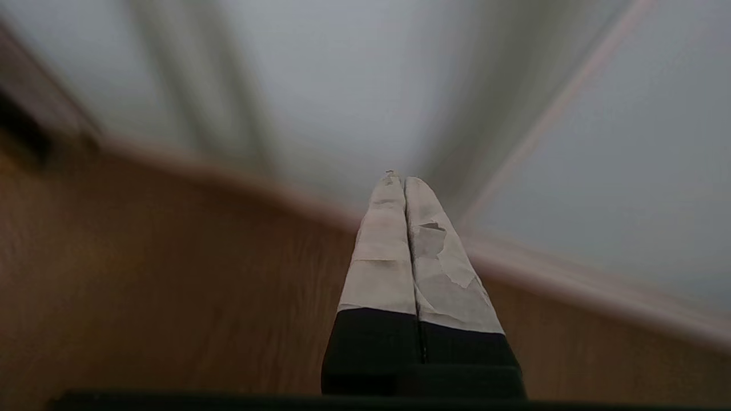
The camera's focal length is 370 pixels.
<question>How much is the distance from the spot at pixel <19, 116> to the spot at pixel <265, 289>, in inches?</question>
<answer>25.3</answer>
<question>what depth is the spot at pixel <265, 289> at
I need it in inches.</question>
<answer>30.4</answer>
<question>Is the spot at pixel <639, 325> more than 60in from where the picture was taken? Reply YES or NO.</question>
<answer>NO</answer>
